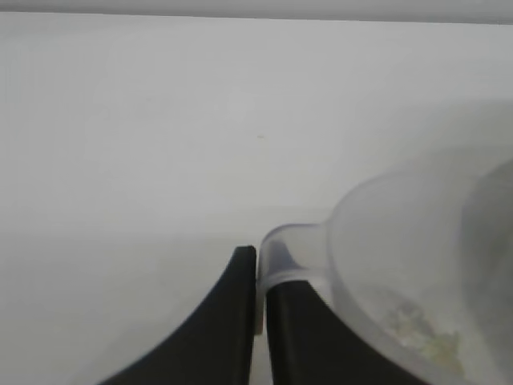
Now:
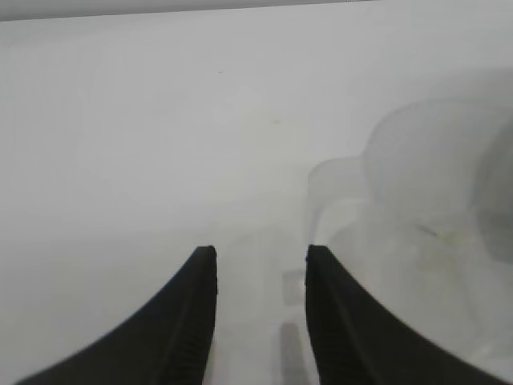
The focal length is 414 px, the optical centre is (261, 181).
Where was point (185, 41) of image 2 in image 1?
[182, 49]
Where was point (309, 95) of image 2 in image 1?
[298, 114]
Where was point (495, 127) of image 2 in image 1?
[485, 163]
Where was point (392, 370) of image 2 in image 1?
on the gripper
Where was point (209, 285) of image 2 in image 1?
on the gripper
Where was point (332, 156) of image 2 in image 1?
[312, 178]
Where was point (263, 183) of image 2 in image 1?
[237, 200]
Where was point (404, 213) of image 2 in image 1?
[378, 245]
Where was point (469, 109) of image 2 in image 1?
[460, 142]
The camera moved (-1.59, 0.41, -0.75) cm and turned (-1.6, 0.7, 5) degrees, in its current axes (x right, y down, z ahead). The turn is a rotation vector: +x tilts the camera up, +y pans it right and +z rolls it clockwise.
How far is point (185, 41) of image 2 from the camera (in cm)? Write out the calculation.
Match in image 1: (182, 49)
Lens distortion: small
With the camera's turn undone = (182, 49) rotated by (1.6, -0.7, -5) degrees = (164, 44)
Shift in x = 164 - 185 = -21 px
Pixels from centre = 164 - 261 = -97 px
Depth = (focal length * move right - pixels from centre * move ahead) / shift = (414 * (-1.59) - (-97) * (-0.75)) / (-21) = (-658.26 - 72.75) / (-21) = -731.01 / (-21) = 34.8 cm
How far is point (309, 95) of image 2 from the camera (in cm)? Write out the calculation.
Match in image 1: (298, 114)
Lens distortion: small
With the camera's turn undone = (298, 114) rotated by (1.6, -0.7, -5) degrees = (287, 99)
Shift in x = 287 - 309 = -22 px
Pixels from centre = 287 - 261 = 26 px
Depth = (focal length * move right - pixels from centre * move ahead) / shift = (414 * (-1.59) - 26 * (-0.75)) / (-22) = (-658.26 - (-19.5)) / (-22) = -638.76 / (-22) = 29.0 cm
